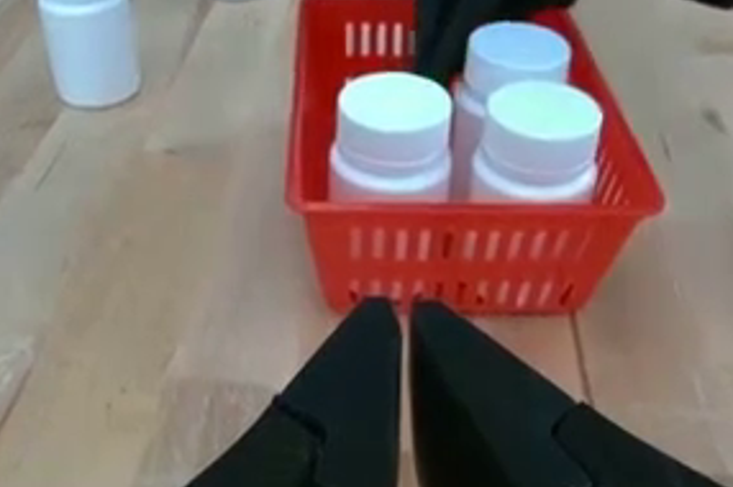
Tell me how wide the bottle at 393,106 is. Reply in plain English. About 3.3 cm across.
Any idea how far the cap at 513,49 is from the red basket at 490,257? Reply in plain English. Around 7.6 cm, point to point.
